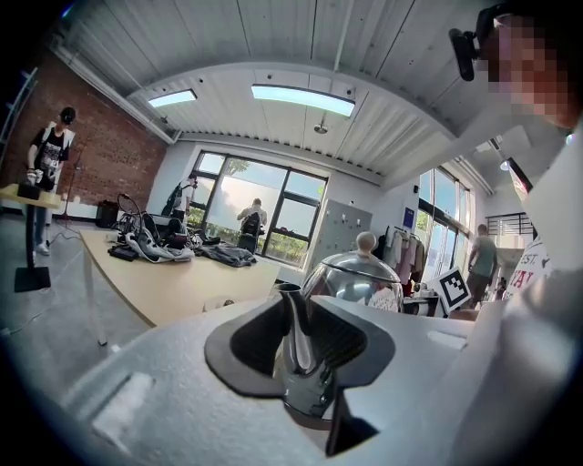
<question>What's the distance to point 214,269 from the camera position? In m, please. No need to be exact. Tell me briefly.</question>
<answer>The depth of point 214,269 is 0.67 m.</answer>
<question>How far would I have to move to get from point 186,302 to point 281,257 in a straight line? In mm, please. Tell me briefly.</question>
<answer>The 3D distance between point 186,302 and point 281,257 comes to 2745 mm.</answer>
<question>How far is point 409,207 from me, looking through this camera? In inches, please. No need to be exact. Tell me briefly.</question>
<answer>From where the picture was taken, point 409,207 is about 110 in away.</answer>
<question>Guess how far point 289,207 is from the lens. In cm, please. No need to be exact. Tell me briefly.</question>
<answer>From the lens, point 289,207 is about 311 cm away.</answer>
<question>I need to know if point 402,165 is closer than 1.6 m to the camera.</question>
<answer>No.</answer>
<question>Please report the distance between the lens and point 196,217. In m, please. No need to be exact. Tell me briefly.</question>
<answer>Looking through the camera, point 196,217 is about 3.11 m away.</answer>
